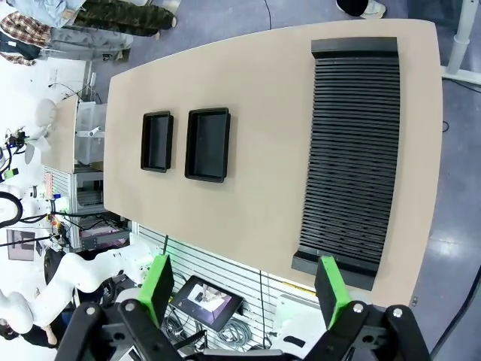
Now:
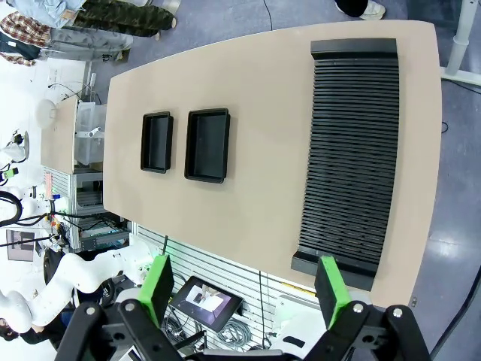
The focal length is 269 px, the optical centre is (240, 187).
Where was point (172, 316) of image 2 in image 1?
[172, 315]
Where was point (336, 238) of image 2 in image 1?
[336, 237]
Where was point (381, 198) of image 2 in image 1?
[381, 197]
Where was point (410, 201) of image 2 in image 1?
[411, 201]
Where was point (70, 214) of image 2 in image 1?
[70, 214]
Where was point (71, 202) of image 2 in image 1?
[72, 202]
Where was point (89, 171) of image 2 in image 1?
[89, 170]
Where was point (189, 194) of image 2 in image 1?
[189, 193]
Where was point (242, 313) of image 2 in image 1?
[242, 313]
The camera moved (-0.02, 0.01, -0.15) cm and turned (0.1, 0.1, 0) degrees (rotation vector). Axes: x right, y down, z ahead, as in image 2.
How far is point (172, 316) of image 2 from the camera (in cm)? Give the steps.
In image 1: (172, 315)
Lens distortion: too large to triangulate
Depth ≈ 109.7 cm
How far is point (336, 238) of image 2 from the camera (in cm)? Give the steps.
In image 1: (336, 237)
Lens distortion: too large to triangulate
Depth ≈ 51.6 cm
